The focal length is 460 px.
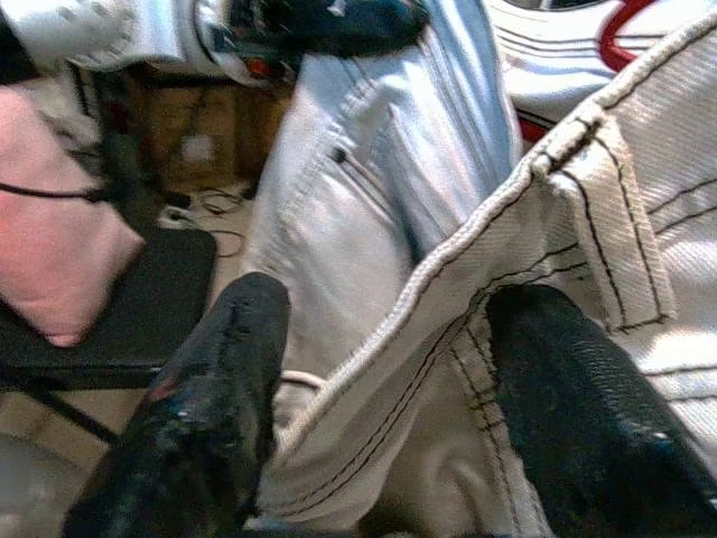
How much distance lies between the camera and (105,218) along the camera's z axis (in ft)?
2.65

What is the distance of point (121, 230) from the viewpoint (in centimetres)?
87.3

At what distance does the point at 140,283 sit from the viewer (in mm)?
815

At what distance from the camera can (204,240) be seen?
3.108 feet

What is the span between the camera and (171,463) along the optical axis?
0.07m

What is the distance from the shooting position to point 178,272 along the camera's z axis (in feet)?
2.81
